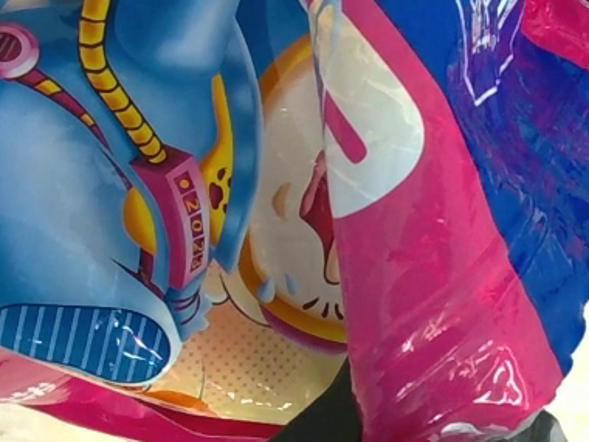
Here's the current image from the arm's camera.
* **the surface at (473, 314) depth estimate:** 8.2 centimetres
* **camera-to-surface at (349, 5) distance:** 8.7 centimetres
* **the surface at (3, 84) ↔ the surface at (199, 236) distance:** 4.3 centimetres
* **measured distance the surface at (473, 314) to the surface at (72, 47):** 8.7 centimetres
* **Euclidean distance the surface at (216, 222) to the surface at (349, 5):** 6.1 centimetres
* **the surface at (72, 47) depth (from camera):** 12.7 centimetres
* **distance camera to the surface at (216, 222):** 13.6 centimetres
* **distance from camera to the surface at (3, 84):** 12.8 centimetres
